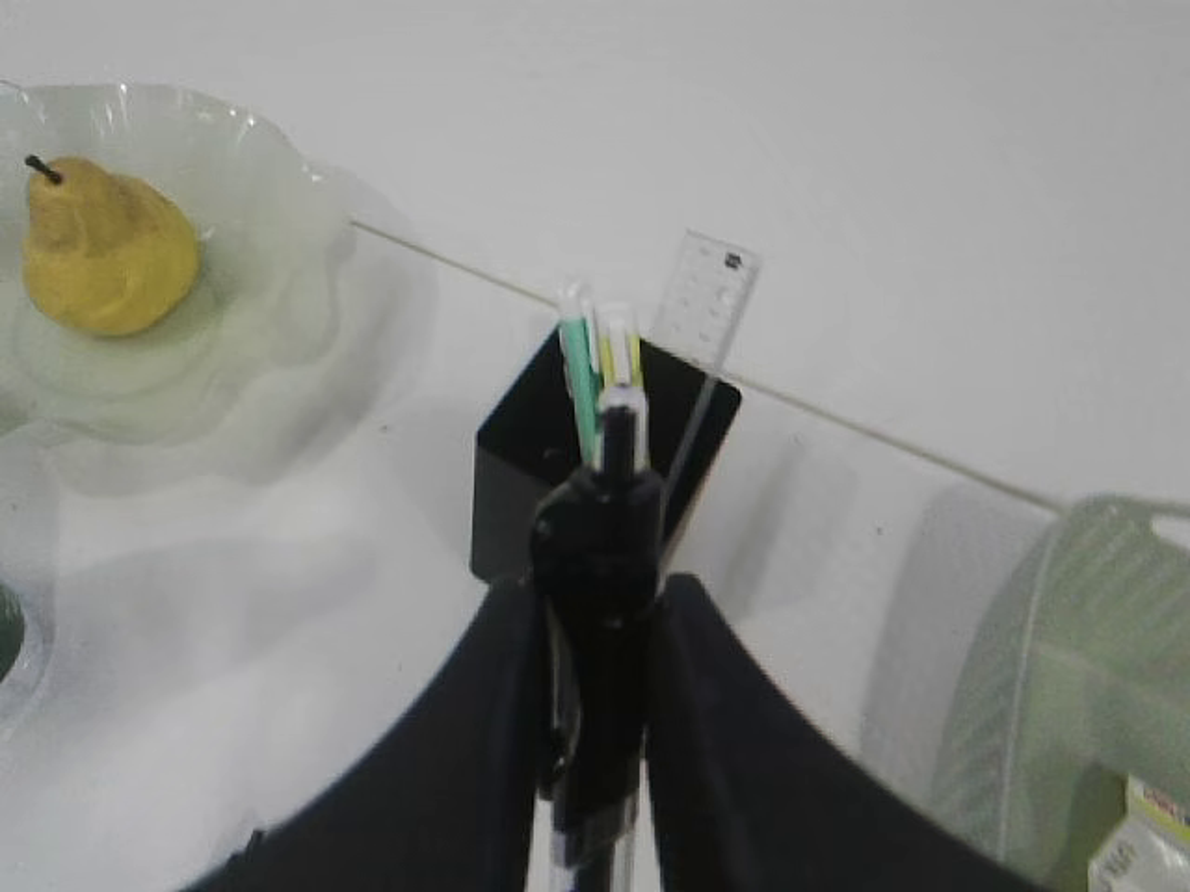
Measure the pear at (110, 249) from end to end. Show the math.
Actual span ≈ 7.1 cm
Opposite edges: (108, 335), (113, 175)
Span in the image = sqrt((113 - 108)^2 + (335 - 175)^2) = 160 px
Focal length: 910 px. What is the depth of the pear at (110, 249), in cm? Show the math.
Depth = focal length * actual span / span in the image = 910 * 7.1 / 160 = 40.4 cm
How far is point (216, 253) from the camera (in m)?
0.47
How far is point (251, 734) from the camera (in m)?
0.34
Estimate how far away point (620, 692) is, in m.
0.11
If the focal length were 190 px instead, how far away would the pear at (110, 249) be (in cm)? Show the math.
Depth = focal length * actual span / span in the image = 190 * 7.1 / 160 = 8.4 cm
